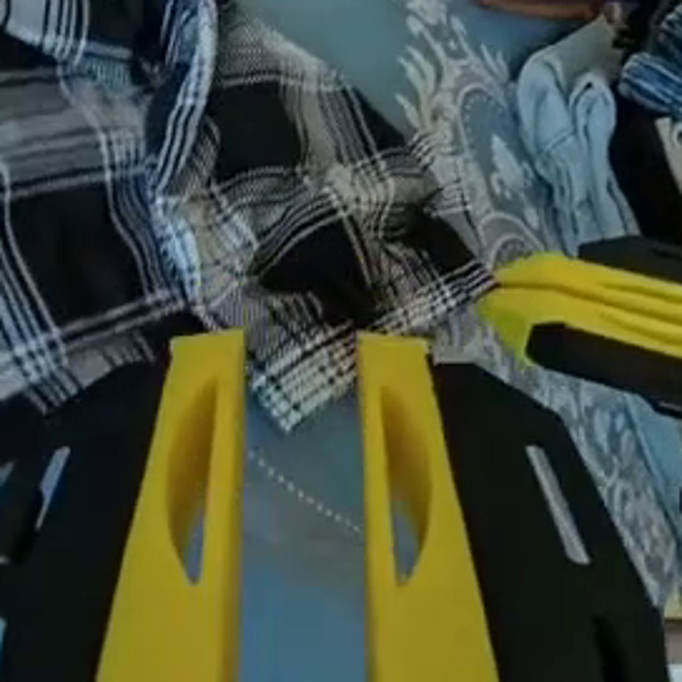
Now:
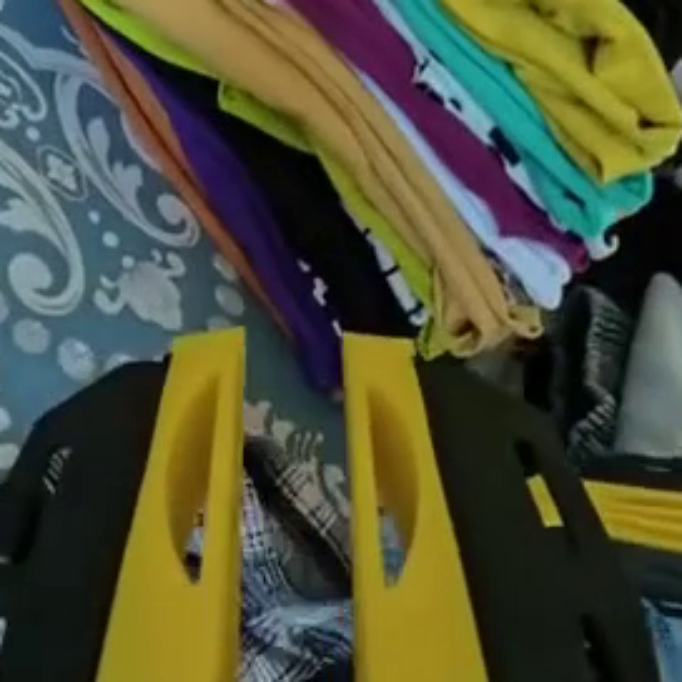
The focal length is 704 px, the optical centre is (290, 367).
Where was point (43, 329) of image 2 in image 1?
out of view
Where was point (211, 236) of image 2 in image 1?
out of view
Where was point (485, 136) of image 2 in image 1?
out of view
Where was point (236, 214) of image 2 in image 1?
out of view
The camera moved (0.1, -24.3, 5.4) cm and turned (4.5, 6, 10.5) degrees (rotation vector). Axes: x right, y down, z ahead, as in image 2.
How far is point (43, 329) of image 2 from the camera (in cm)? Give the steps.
Match in image 1: out of view, so can't triangulate
Depth ~ 27.6 cm
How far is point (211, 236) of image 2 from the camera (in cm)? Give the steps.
Match in image 1: out of view, so can't triangulate
Depth ~ 36.6 cm
